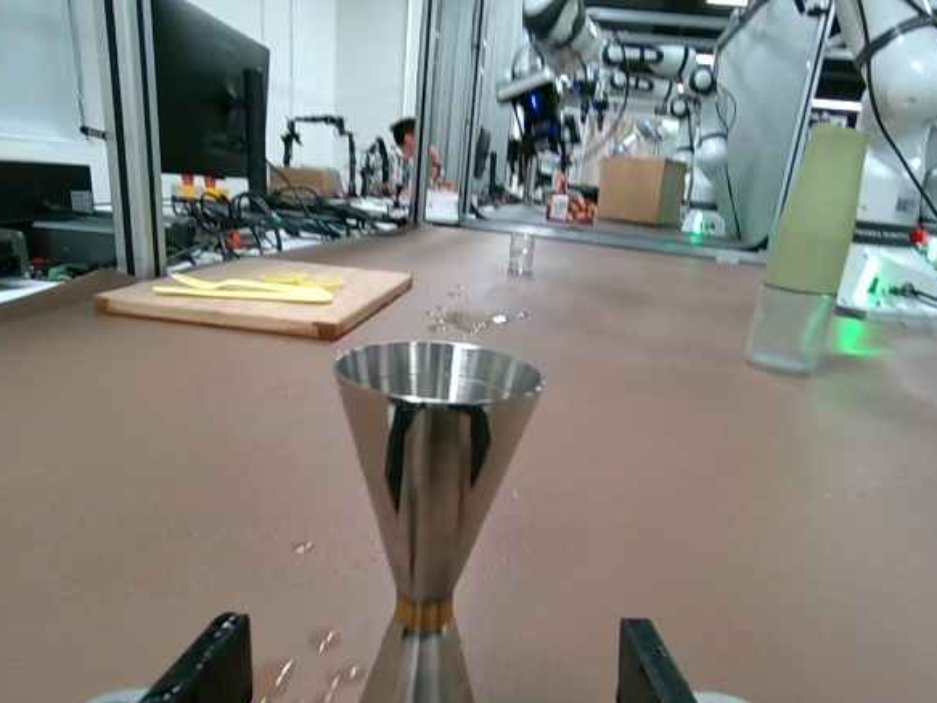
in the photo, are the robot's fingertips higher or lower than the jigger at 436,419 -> lower
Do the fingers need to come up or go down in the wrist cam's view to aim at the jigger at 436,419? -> up
